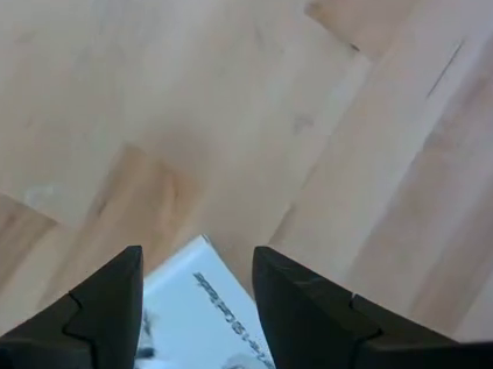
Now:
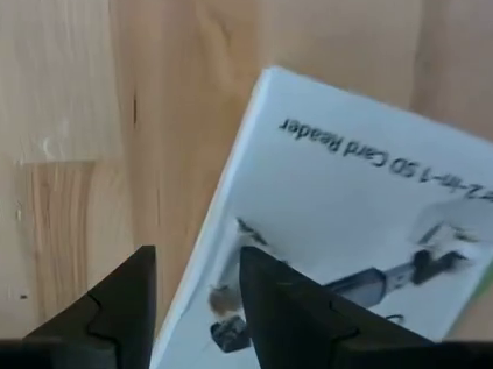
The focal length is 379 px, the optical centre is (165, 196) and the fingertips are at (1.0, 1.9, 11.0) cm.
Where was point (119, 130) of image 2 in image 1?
[85, 214]
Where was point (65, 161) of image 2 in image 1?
[36, 211]
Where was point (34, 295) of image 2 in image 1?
out of view
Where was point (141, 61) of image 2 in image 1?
[122, 184]
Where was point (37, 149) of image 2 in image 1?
[22, 193]
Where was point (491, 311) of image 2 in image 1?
out of view
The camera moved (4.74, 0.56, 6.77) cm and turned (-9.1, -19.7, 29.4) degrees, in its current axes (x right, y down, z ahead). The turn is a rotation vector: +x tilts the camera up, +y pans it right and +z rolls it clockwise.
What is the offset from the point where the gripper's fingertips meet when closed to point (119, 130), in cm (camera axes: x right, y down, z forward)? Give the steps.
Match in image 1: (85, 214)
Lens distortion: small
Corrected for the turn = (85, 214) rotated by (9.1, 19.7, -29.4) degrees = (215, 160)
Parallax in x = 215 - 119 = 96 px
Pixels from centre = 215 - 165 = 50 px
Depth = (focal length × move right - pixels from centre × move ahead) / parallax = (379 × 4.74 - 50 × 6.77) / 96 = (1796.46 - 338.5) / 96 = 1457.96 / 96 = 15.2 cm
Right of the camera = (x - centre x) × depth / focal length = (119 - 165) × 15.2 / 379 = -1.8 cm
Down from the camera = (y - centre y) × depth / focal length = (130 - 196) × 15.2 / 379 = -2.6 cm
From the fingertips = (right, down, depth) - fingertips = (-1.8, -2.6, 15.2) - (1.0, 1.9, 11.0) = (-2.8, -4.5, 4.2) cm
Is that point where the fingertips would close? no
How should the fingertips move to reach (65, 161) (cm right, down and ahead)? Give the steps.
Match in image 1: (36, 211)
Lens distortion: small
Corrected for the turn = (36, 211) rotated by (9.1, 19.7, -29.4) degrees = (174, 180)
Parallax in x = 174 - 65 = 109 px
Pixels from centre = 174 - 165 = 9 px
Depth = (focal length × move right - pixels from centre × move ahead) / parallax = (379 × 4.74 - 9 × 6.77) / 109 = (1796.46 - 60.93) / 109 = 1735.53 / 109 = 15.9 cm
Right of the camera = (x - centre x) × depth / focal length = (65 - 165) × 15.9 / 379 = -4.2 cm
Down from the camera = (y - centre y) × depth / focal length = (161 - 196) × 15.9 / 379 = -1.5 cm
From the fingertips = (right, down, depth) - fingertips = (-4.2, -1.5, 15.9) - (1.0, 1.9, 11.0) = (-5.2, -3.4, 4.9) cm
Is that point where the fingertips would close? no
